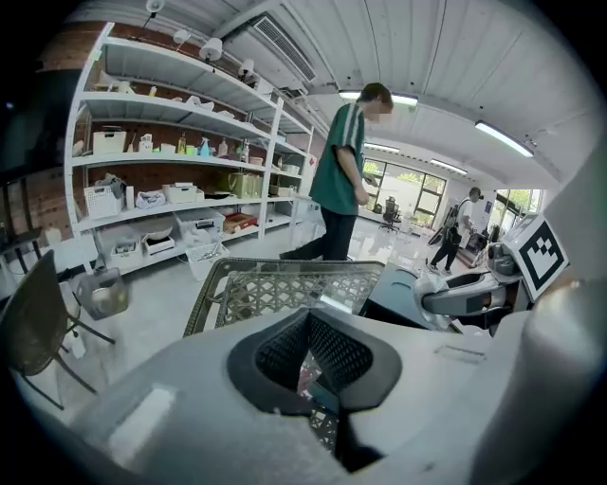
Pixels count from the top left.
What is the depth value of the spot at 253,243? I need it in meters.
1.879 meters.
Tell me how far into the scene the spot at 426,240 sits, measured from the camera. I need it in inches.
176.2 inches.
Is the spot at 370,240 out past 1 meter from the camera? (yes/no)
Yes.
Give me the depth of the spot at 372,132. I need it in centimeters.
322.7 centimeters.
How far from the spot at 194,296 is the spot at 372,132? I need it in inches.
195.6 inches.
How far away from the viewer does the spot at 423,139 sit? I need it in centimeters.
262.1 centimeters.
